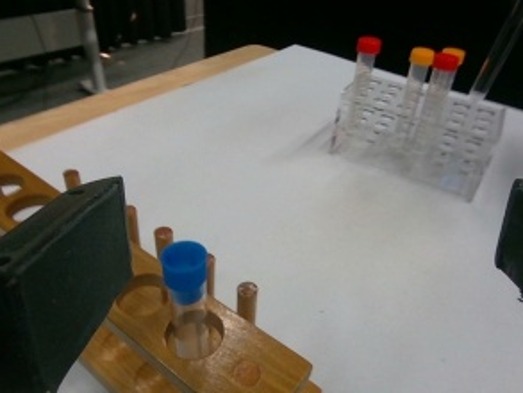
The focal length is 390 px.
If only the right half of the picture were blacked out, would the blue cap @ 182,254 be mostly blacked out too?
no

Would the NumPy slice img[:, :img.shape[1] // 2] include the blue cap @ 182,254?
yes

